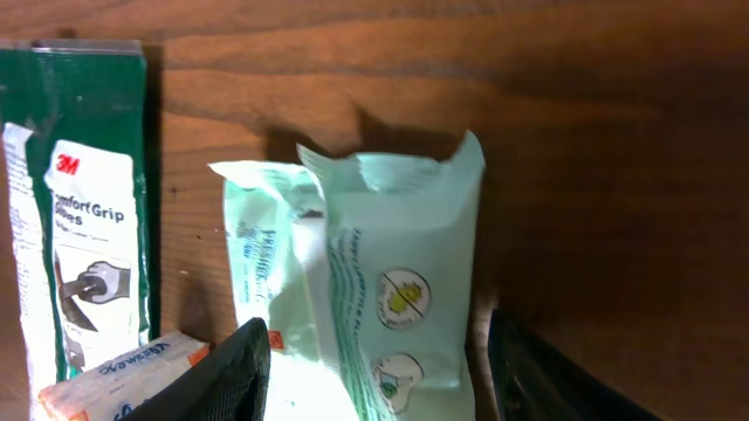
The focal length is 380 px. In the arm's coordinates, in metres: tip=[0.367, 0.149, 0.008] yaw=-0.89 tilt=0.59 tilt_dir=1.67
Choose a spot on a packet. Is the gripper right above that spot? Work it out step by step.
Packet: at (71, 80)
Where the gripper would land: (376, 343)
Offset right in the picture ≈ -0.165 m
Offset up in the picture ≈ 0.084 m
Picture right, in the arm's axes = (cos(yaw), sin(yaw)) = (cos(-0.89), sin(-0.89)) = (0.629, -0.777)
Picture up, in the arm's axes = (-sin(yaw), cos(yaw)) = (0.777, 0.629)
Move = offset right * picture right + offset up * picture up = -0.165 * (0.629, -0.777) + 0.084 * (0.777, 0.629) = (-0.039, 0.181) m
Goal = tip + move = (0.367, 0.149) + (-0.039, 0.181) = (0.328, 0.330) m
Distance to move = sqrt((-0.039)^2 + 0.181^2) = 0.185 m
Lined up (within 0.02 m)? 0.185 >= 0.02, so no
